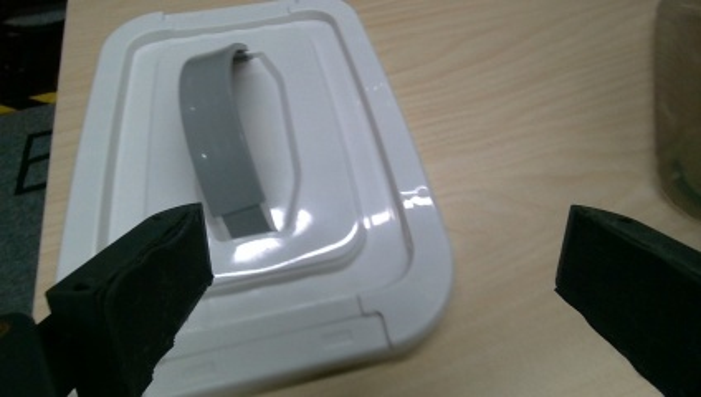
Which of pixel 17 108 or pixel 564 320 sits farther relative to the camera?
pixel 17 108

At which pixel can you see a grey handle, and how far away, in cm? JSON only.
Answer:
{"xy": [219, 141], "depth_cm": 15.2}

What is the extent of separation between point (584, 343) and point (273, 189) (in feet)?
0.512

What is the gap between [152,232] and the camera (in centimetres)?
7.1

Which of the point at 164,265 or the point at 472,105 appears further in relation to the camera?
the point at 472,105

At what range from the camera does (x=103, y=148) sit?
18.8 centimetres

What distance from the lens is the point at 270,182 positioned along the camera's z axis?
182 millimetres

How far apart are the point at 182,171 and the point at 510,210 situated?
0.169 metres

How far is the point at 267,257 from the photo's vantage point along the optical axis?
0.523 feet

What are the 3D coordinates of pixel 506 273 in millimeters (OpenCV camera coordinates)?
(73, 35, 167)

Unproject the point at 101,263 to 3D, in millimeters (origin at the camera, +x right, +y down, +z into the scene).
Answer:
(-43, 11, 61)

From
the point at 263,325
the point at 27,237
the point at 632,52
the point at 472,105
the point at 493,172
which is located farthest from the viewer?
the point at 27,237

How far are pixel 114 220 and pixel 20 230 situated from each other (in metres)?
1.001

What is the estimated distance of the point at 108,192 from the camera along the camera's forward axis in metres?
0.177

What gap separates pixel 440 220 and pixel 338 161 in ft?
0.196

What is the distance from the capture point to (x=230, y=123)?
0.503 feet

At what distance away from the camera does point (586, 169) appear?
19.6cm

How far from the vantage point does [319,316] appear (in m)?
0.147
